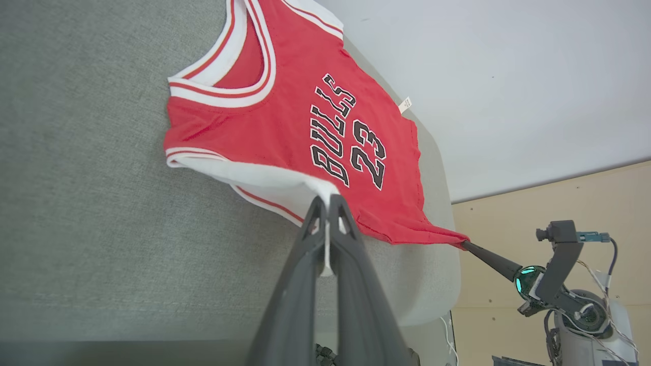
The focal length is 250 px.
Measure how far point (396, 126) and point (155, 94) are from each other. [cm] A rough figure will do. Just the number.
40
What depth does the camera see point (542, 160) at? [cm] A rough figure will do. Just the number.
99
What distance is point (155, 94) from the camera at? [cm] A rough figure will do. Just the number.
17
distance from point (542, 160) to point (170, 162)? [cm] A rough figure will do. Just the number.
130
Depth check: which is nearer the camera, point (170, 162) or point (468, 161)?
point (170, 162)
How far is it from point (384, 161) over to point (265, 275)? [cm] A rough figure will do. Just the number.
26
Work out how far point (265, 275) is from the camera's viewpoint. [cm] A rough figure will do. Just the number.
22
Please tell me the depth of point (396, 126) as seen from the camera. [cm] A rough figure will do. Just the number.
48
